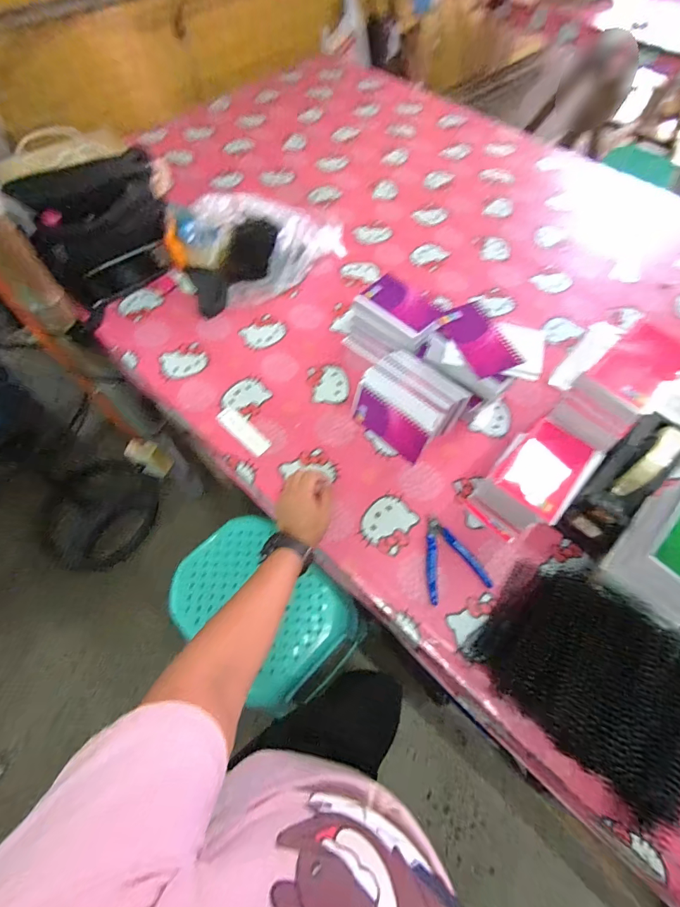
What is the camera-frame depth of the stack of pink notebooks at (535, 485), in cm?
54.1
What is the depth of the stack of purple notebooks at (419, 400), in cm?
61.4
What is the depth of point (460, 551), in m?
0.541
